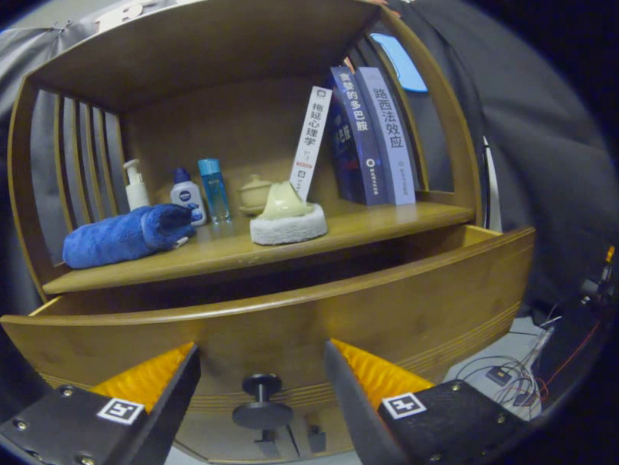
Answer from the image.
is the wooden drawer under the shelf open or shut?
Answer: Open
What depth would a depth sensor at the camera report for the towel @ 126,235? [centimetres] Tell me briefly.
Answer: I'd say 22.8 cm.
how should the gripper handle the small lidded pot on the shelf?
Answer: Gently, keep it upright so the lid stays on
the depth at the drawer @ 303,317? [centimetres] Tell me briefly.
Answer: About 13.6 cm from the camera.
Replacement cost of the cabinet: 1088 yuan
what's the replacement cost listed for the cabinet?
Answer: 1088 yuan
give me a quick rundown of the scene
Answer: A wooden cabinet holds a rolled blue cloth, some toiletry bottles, a small lidded pot, a pale green item on a white pad and a few books with Chinese titles. Below the shelf is a wooden front with a black knob. Two gripper fingers with orange pads are in the foreground, and loose cables lie on the right.
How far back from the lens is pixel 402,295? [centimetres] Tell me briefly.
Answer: Approximately 14.8 cm.
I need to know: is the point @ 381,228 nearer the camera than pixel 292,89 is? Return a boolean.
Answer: true
